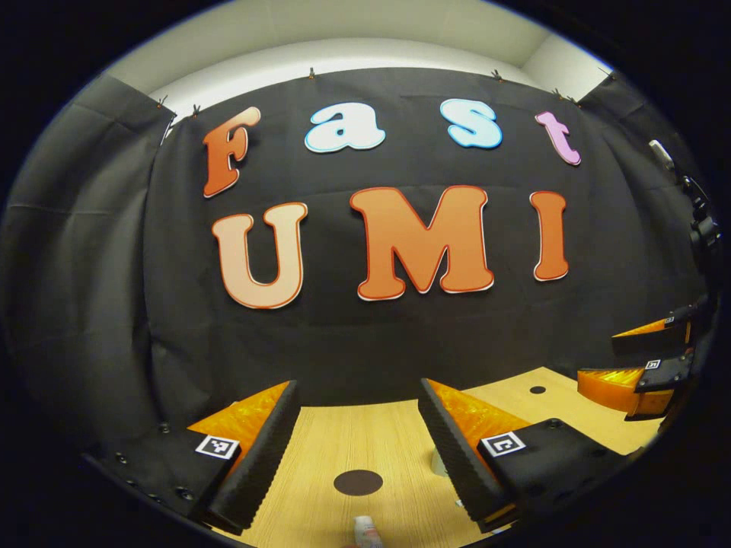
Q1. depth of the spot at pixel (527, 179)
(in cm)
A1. around 59.1 centimeters

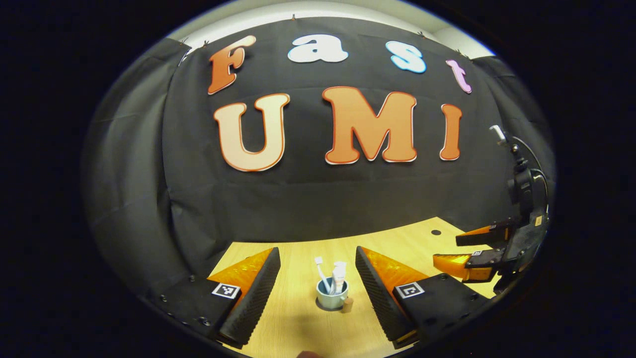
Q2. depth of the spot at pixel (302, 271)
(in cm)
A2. around 50.8 centimeters

